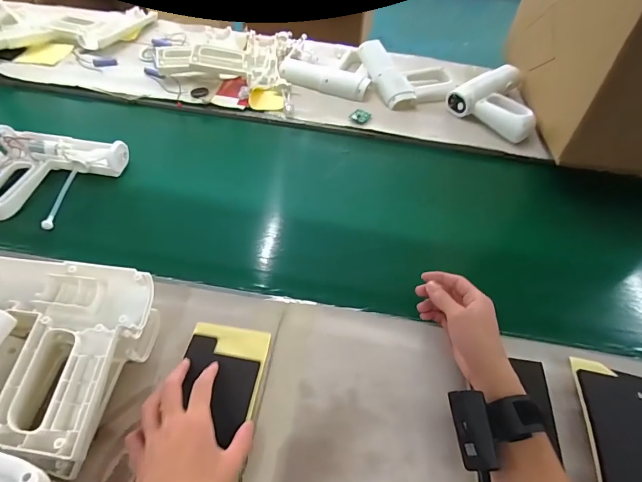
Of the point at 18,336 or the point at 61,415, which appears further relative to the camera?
the point at 18,336

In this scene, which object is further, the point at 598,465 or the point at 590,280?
the point at 590,280

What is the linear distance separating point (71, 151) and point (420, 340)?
2.118ft

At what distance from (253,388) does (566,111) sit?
0.691 meters

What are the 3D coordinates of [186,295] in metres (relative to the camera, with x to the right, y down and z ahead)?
(-0.183, 0.074, 0.506)

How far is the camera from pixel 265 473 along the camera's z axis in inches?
15.39

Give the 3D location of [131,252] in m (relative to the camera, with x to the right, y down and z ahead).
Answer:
(-0.349, 0.021, 0.685)

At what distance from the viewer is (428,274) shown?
1.615ft

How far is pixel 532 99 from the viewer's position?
793 mm

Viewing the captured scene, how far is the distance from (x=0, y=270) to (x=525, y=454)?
0.598m

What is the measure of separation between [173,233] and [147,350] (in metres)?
0.323

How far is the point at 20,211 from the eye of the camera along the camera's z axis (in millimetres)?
593

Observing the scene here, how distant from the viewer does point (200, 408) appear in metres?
0.361

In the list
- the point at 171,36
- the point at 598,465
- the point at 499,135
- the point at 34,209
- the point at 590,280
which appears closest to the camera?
the point at 598,465

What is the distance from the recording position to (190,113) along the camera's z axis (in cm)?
79.0

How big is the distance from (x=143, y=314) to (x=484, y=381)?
38.3cm

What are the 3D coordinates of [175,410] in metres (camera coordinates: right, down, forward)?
(-0.139, 0.161, 0.355)

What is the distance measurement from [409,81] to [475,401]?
0.713m

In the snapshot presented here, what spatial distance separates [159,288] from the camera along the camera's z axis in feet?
1.659

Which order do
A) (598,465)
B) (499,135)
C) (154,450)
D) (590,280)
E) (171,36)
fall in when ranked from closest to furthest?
1. (154,450)
2. (598,465)
3. (499,135)
4. (171,36)
5. (590,280)

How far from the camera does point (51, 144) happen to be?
0.649 metres

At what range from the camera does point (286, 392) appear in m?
0.442
